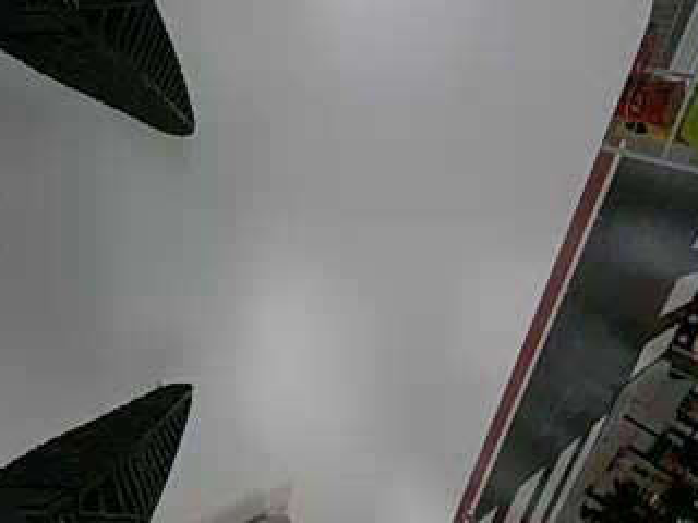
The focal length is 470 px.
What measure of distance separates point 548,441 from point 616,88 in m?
4.347

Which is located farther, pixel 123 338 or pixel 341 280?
pixel 341 280

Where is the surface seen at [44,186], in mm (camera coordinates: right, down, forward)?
(-116, -29, 188)

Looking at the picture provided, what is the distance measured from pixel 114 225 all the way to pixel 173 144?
43 millimetres

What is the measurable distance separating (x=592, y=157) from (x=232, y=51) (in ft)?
1.415

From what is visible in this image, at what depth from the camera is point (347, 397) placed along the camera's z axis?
0.380m

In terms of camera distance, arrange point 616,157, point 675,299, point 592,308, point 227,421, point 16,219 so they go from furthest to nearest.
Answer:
point 675,299
point 592,308
point 616,157
point 227,421
point 16,219

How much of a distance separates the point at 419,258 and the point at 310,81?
0.560 feet

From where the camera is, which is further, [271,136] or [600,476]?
[600,476]

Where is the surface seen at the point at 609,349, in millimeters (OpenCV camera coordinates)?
(2524, 856, 4378)

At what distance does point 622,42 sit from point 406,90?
0.304 m

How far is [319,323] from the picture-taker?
32.2cm

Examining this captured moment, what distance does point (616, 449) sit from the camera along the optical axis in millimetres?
6732

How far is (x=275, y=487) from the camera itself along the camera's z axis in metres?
0.364

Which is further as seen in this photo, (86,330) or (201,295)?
(201,295)

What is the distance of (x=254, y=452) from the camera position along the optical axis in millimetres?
331

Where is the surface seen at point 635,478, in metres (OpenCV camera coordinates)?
(4.167, 3.158, 6.521)

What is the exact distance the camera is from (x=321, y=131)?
26.0 cm

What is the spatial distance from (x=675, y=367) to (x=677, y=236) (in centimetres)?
377.9

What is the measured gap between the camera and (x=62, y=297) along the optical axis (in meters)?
0.209

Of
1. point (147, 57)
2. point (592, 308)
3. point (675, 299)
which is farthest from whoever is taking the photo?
point (675, 299)

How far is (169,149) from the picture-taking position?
8.36 inches

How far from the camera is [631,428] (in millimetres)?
6748
